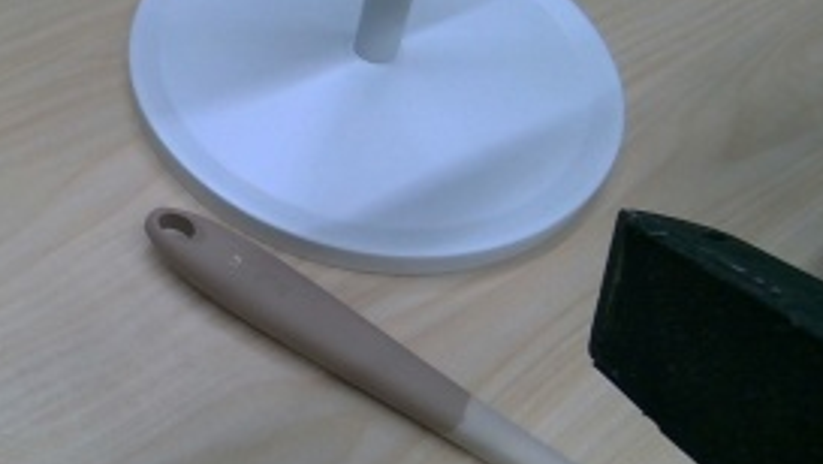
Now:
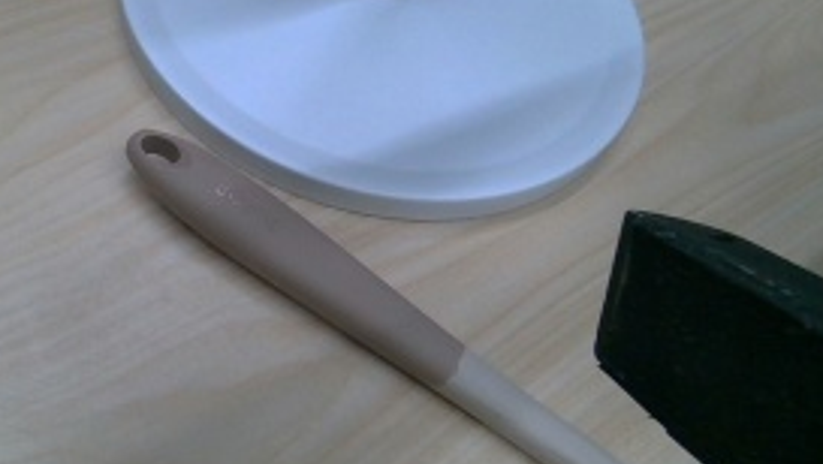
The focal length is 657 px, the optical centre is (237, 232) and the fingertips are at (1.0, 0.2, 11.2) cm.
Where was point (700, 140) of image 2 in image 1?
[686, 178]
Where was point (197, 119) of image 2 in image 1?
[207, 192]
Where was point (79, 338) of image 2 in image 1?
[112, 407]
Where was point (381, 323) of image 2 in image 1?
[390, 376]
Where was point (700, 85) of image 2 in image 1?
[681, 127]
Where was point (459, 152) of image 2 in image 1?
[453, 207]
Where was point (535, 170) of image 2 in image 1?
[528, 219]
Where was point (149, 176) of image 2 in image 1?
[167, 250]
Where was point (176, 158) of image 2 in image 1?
[192, 232]
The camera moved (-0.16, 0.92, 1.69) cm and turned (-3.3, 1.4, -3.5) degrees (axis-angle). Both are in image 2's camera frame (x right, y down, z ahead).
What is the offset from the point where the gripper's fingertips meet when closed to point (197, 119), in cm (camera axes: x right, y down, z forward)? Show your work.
In image 1: (207, 192)
Lens distortion: small
Corrected for the turn = (207, 192) rotated by (3.3, -1.4, 3.5) degrees = (194, 152)
Shift in y = 152 − 119 = 33 px
Pixels from centre = 152 − 232 = -80 px
Depth = (focal length × move down − pixels from centre × move ahead) ÷ shift = (657 × 0.92 − (-80) × 1.69) ÷ 33 = (604.44 − (-135.2)) ÷ 33 = 739.64 ÷ 33 = 22.4 cm
Right of the camera = (x − centre x) × depth ÷ focal length = (197 − 237) × 22.4 ÷ 657 = -1.4 cm
Down from the camera = (y − centre y) × depth ÷ focal length = (119 − 232) × 22.4 ÷ 657 = -3.9 cm
From the fingertips = (right, down, depth) − fingertips = (-1.4, -3.9, 22.4) − (1.0, 0.2, 11.2) = (-2.4, -4.1, 11.2) cm
Would the fingertips close on that exact spot? no
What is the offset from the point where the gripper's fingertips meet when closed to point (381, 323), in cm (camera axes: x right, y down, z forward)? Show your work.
In image 1: (390, 376)
Lens distortion: small
Corrected for the turn = (390, 376) rotated by (3.3, -1.4, 3.5) degrees = (364, 345)
Shift in y = 345 − 323 = 22 px
Pixels from centre = 345 − 232 = 113 px
Depth = (focal length × move down − pixels from centre × move ahead) ÷ shift = (657 × 0.92 − 113 × 1.69) ÷ 22 = (604.44 − 190.97) ÷ 22 = 413.47 ÷ 22 = 18.8 cm
Right of the camera = (x − centre x) × depth ÷ focal length = (381 − 237) × 18.8 ÷ 657 = 4.1 cm
Down from the camera = (y − centre y) × depth ÷ focal length = (323 − 232) × 18.8 ÷ 657 = 2.6 cm
From the fingertips = (right, down, depth) − fingertips = (4.1, 2.6, 18.8) − (1.0, 0.2, 11.2) = (3.1, 2.4, 7.6) cm
Would the fingertips close on that exact spot? no
